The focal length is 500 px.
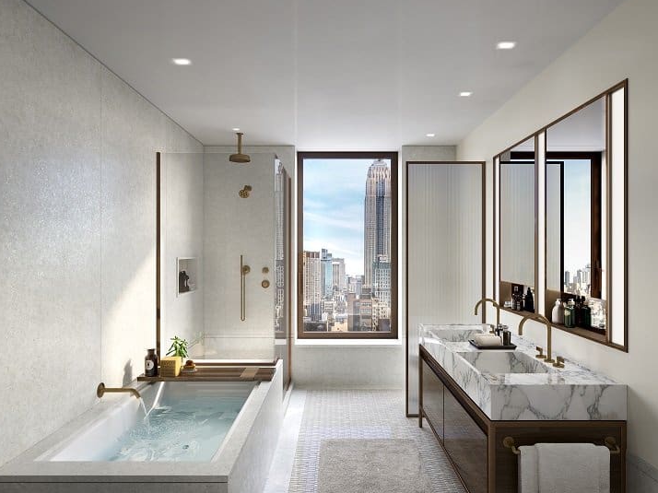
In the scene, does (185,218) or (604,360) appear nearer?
(604,360)

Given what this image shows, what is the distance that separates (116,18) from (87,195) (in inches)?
39.1

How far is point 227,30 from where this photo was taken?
265cm

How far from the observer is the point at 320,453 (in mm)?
3647

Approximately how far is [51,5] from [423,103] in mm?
2536

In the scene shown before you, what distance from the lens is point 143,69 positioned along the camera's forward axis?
3214mm

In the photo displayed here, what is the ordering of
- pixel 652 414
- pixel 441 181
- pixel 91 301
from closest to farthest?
pixel 652 414
pixel 91 301
pixel 441 181

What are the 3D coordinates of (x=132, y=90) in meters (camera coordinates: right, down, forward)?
(-1.38, -1.09, 3.57)

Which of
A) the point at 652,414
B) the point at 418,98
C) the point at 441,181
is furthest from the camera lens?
the point at 441,181

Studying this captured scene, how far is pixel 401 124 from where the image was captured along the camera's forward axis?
4.54 metres

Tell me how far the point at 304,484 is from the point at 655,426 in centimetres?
200

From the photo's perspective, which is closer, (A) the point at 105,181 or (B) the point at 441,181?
(A) the point at 105,181

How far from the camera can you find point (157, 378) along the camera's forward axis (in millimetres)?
3623

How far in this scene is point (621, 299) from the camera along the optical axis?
2.39 meters

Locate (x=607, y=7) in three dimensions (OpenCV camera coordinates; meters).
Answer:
(1.31, -1.12, 2.37)

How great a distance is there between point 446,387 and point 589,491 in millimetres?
1134

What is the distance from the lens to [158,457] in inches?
112

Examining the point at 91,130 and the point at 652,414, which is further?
the point at 91,130

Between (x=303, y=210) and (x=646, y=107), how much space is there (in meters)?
3.95

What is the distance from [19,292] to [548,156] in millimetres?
3033

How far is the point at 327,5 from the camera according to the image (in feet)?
7.80

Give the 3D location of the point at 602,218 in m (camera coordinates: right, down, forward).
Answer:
(1.40, -0.14, 2.57)

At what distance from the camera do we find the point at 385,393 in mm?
5259
